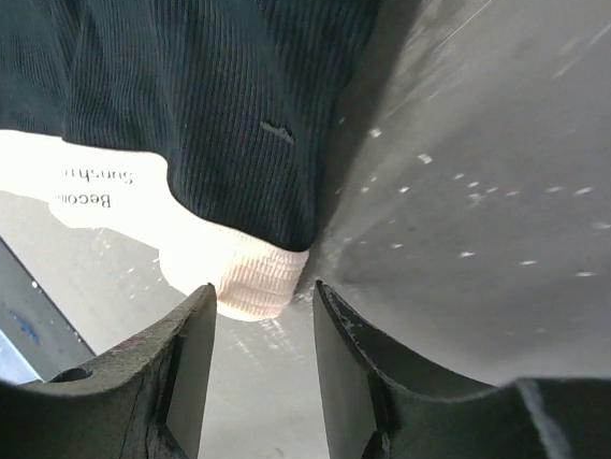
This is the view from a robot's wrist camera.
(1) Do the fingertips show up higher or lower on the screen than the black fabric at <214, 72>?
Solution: lower
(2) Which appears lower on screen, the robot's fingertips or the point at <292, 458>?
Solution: the point at <292, 458>
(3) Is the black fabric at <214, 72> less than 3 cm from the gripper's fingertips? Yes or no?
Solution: no
